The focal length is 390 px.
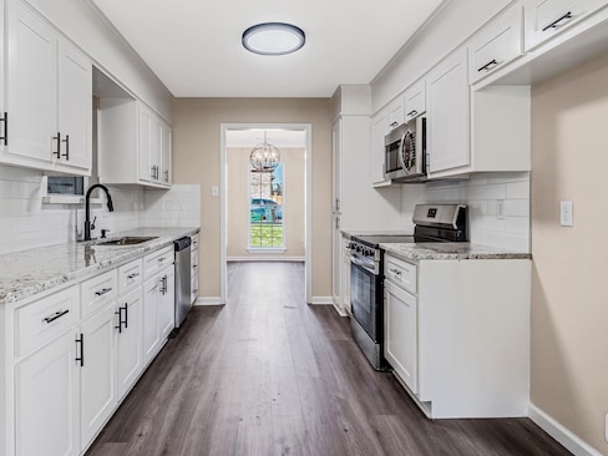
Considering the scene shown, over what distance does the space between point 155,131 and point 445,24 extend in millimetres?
2722

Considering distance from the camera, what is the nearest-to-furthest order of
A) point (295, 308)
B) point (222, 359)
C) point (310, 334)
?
point (222, 359), point (310, 334), point (295, 308)

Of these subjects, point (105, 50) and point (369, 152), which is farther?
point (369, 152)

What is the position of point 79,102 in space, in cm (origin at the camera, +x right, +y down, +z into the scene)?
(-137, -76, 222)

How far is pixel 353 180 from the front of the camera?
4203 millimetres

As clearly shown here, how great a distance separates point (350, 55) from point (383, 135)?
33.2 inches

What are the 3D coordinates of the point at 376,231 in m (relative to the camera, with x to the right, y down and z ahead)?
(0.75, 0.03, 4.17)

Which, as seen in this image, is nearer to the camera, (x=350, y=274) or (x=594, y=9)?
(x=594, y=9)

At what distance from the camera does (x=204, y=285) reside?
4586 millimetres

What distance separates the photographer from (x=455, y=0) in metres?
2.43

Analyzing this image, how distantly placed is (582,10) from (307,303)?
3745 mm

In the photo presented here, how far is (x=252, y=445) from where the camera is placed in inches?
75.8

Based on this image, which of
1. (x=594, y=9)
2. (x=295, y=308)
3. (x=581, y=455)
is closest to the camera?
(x=594, y=9)

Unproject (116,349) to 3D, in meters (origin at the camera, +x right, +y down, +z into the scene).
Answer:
(-1.04, 0.68, 2.08)

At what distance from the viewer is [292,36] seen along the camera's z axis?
2784mm

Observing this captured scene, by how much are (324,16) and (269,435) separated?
261cm

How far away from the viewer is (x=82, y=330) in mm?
1669

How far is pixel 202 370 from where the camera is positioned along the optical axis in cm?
275

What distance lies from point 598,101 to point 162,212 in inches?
158

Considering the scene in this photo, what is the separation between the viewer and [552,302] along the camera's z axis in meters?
2.11

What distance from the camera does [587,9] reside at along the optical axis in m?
1.49

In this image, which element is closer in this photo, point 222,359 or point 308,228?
point 222,359

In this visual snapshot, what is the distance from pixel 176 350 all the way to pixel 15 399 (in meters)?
1.95
